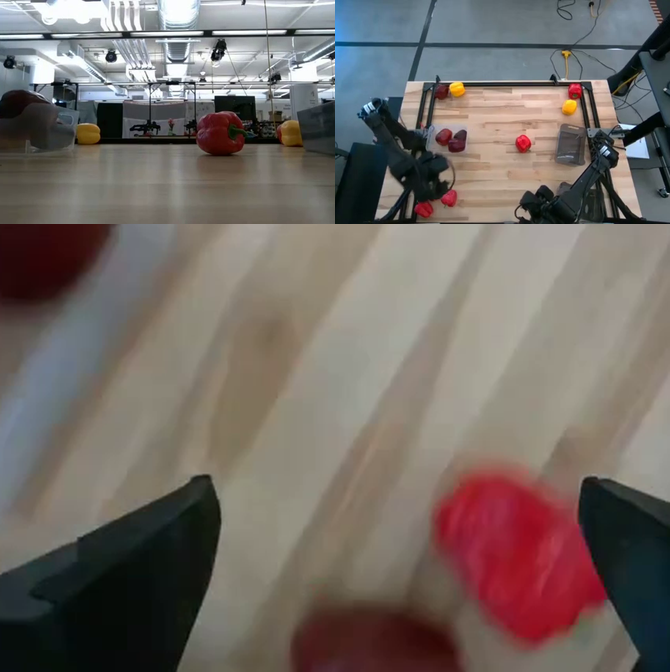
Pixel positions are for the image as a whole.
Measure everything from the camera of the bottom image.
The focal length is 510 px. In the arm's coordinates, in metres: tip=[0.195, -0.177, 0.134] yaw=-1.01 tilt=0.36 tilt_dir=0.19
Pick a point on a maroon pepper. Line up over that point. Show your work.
Maroon pepper: at (377, 654)
Where the gripper would land: (339, 443)
Gap right in the picture ≈ 0.012 m
Gap up in the picture ≈ -0.089 m
Picture right, in the arm's axes = (cos(yaw), sin(yaw)) = (cos(-1.01), sin(-1.01)) = (0.532, -0.847)
Picture up, in the arm's axes = (-sin(yaw), cos(yaw)) = (0.847, 0.532)
Move = gap right * picture right + gap up * picture up = 0.012 * (0.532, -0.847) + (-0.089) * (0.847, 0.532) = (-0.069, -0.058) m
Goal = tip + move = (0.195, -0.177) + (-0.069, -0.058) = (0.126, -0.235) m
Length of the move = sqrt((-0.069)^2 + (-0.058)^2) = 0.090 m
Lined up before moving (within 0.02 m)? 0.090 >= 0.02, so no
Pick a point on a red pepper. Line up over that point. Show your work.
Red pepper: at (518, 554)
Where the gripper would land: (339, 443)
Gap right in the picture ≈ 0.066 m
Gap up in the picture ≈ -0.041 m
Picture right, in the arm's axes = (cos(yaw), sin(yaw)) = (cos(-1.01), sin(-1.01)) = (0.532, -0.847)
Picture up, in the arm's axes = (-sin(yaw), cos(yaw)) = (0.847, 0.532)
Move = gap right * picture right + gap up * picture up = 0.066 * (0.532, -0.847) + (-0.041) * (0.847, 0.532) = (0.000, -0.078) m
Goal = tip + move = (0.195, -0.177) + (0.000, -0.078) = (0.195, -0.255) m
Length of the move = sqrt(0.000^2 + (-0.078)^2) = 0.078 m
Lined up before moving (within 0.02 m)? 0.078 >= 0.02, so no
